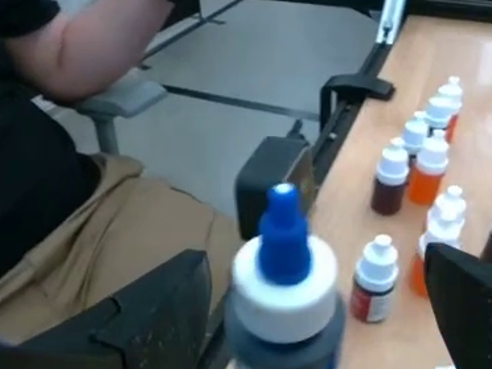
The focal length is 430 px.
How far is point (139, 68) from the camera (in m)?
2.348
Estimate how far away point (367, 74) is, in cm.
41.1
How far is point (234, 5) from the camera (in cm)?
316.2
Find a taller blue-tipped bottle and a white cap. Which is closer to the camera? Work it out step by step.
Taller blue-tipped bottle: pixel (286, 315), depth: about 10.3 cm
White cap: pixel (377, 269), depth: about 18.2 cm
Comparison: 10.3 < 18.2
Closer to the camera: taller blue-tipped bottle
